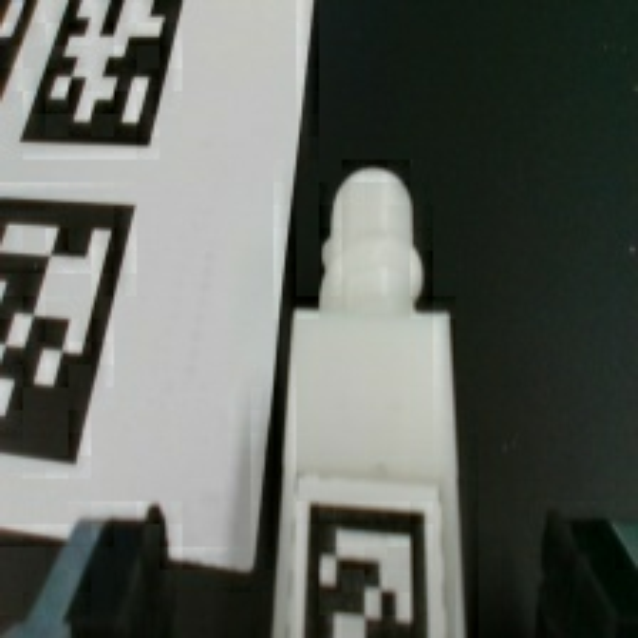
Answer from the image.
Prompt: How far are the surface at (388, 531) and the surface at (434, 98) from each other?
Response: 0.096 m

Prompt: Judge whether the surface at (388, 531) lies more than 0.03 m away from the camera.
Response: yep

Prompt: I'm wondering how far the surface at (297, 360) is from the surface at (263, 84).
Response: 0.086 m

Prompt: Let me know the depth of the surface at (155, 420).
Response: 0.118 m

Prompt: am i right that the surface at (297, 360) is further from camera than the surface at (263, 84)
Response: nope

